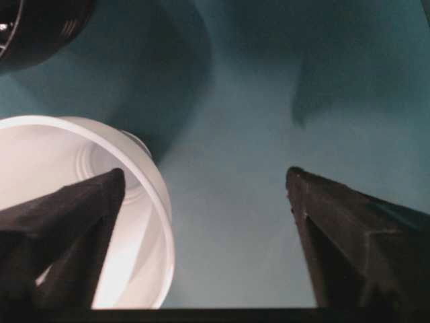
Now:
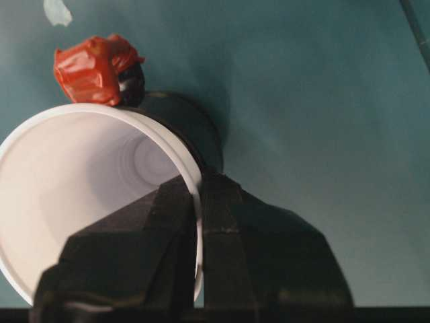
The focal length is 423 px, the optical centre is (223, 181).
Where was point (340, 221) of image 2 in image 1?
[263, 85]
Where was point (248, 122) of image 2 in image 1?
out of view
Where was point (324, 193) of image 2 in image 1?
[241, 46]
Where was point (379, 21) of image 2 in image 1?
out of view
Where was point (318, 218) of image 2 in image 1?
[235, 81]
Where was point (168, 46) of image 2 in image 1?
out of view
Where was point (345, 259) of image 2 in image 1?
[271, 140]
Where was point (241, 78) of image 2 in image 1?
out of view
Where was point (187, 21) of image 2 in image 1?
out of view
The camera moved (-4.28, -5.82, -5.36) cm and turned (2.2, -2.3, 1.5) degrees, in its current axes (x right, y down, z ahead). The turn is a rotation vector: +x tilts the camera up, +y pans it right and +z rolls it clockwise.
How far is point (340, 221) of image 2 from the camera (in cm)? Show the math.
Match in image 1: (263, 85)
Lens distortion: small
Without the rotation = (263, 85) rotated by (-2.2, 2.3, -1.5) degrees = (278, 100)
Parallax in y = 100 - 221 = -121 px
Pixels from centre = 100 - 181 = -81 px
Depth = (focal length * move down - pixels from centre * move ahead) / parallax = (423 * (-5.82) - (-81) * (-5.36)) / (-121) = (-2461.86 - 434.16) / (-121) = -2896.02 / (-121) = 23.9 cm
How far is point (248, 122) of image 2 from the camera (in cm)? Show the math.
Match in image 1: out of view, so can't triangulate
Depth by eye ≈ 22.7 cm
